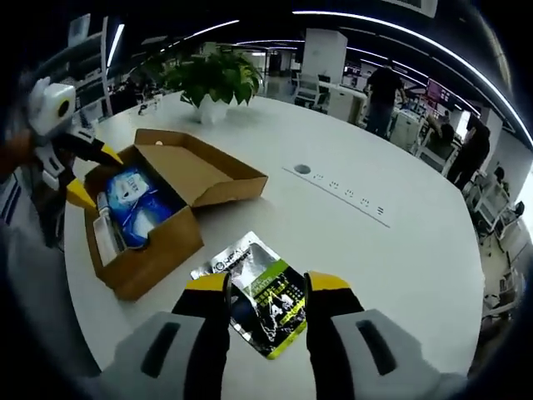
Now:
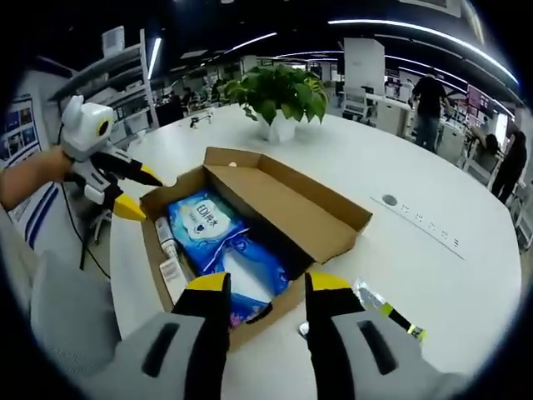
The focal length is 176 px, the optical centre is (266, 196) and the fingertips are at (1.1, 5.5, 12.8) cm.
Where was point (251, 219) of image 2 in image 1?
[158, 182]
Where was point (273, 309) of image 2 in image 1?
[153, 243]
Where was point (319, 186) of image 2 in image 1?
[221, 153]
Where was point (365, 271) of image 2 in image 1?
[260, 228]
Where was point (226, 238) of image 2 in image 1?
[140, 198]
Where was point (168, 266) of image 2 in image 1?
[98, 220]
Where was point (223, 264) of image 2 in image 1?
[136, 218]
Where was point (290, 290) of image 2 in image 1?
[166, 226]
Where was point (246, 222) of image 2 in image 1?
[156, 186]
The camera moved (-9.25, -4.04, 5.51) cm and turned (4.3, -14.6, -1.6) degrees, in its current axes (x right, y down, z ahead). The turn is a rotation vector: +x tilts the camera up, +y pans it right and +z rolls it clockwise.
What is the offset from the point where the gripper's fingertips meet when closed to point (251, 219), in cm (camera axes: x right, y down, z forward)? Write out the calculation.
In image 1: (158, 182)
Lens distortion: too large to triangulate
Depth by eye ≈ 24.5 cm
Right of the camera = (x - centre x) × depth / focal length = (251 - 266) × 24.5 / 176 = -2.1 cm
Down from the camera = (y - centre y) × depth / focal length = (219 - 196) × 24.5 / 176 = 3.2 cm
Offset = (right, down, depth) - fingertips = (-2.1, 3.2, 24.5) - (1.1, 5.5, 12.8) = (-3.2, -2.3, 11.7) cm
Is that point where the fingertips would close? no
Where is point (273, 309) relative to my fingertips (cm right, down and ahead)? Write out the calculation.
In image 1: (153, 243)
Lens distortion: too large to triangulate
Depth by eye ≈ 13.7 cm
Right of the camera ≈ 0.6 cm
Down from the camera ≈ 10.3 cm
Offset = (right, down, depth) - fingertips = (0.6, 10.3, 13.7) - (1.1, 5.5, 12.8) = (-0.5, 4.8, 0.9) cm
Is that point where the fingertips would close? no
